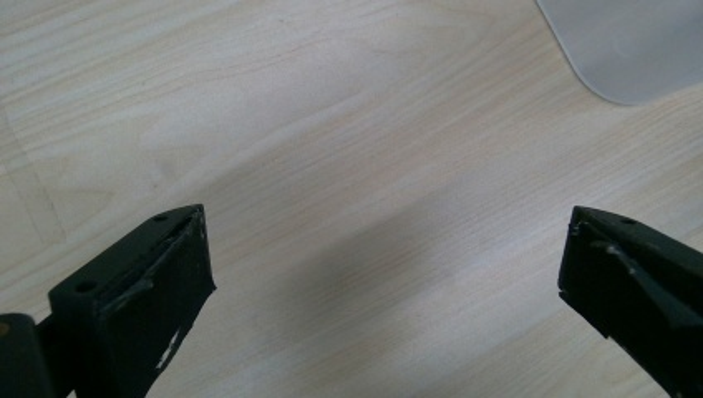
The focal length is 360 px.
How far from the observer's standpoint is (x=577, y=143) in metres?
0.164

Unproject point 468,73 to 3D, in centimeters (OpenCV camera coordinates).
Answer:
(5.3, -5.7, 16.3)

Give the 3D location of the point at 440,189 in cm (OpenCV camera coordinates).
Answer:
(3.9, -0.4, 15.7)

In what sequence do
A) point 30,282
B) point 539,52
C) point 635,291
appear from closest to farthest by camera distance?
point 635,291, point 30,282, point 539,52

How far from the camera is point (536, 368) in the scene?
15.3cm

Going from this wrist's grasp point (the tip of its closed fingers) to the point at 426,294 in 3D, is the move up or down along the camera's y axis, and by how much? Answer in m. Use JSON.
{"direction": "down", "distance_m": 0.033}

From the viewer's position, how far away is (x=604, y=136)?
16.5cm

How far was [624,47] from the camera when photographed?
169 mm

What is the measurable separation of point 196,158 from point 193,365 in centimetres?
8.5

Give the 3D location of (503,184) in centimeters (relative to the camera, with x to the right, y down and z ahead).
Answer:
(6.7, -0.6, 15.9)

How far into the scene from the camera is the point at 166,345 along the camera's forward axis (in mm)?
74

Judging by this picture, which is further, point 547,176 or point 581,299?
point 547,176

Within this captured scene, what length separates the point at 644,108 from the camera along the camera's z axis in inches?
6.59

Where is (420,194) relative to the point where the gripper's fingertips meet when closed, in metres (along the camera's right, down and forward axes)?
(0.020, -0.009, 0.043)

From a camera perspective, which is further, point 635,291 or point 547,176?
point 547,176

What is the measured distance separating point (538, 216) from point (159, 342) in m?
0.151

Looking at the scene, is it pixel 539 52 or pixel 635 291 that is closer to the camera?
pixel 635 291

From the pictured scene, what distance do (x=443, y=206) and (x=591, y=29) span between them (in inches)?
4.40

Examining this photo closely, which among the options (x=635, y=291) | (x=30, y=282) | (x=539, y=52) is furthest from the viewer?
(x=539, y=52)

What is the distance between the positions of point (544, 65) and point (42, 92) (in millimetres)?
221

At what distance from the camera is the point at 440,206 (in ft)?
0.514

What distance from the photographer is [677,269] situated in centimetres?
6.3

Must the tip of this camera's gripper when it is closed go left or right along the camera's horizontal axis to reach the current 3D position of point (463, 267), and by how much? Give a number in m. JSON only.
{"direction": "right", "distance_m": 0.039}

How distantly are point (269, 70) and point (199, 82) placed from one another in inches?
1.19

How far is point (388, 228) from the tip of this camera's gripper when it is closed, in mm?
42

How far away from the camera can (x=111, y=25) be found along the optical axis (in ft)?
0.506

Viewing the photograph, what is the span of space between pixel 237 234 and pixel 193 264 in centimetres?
6.8
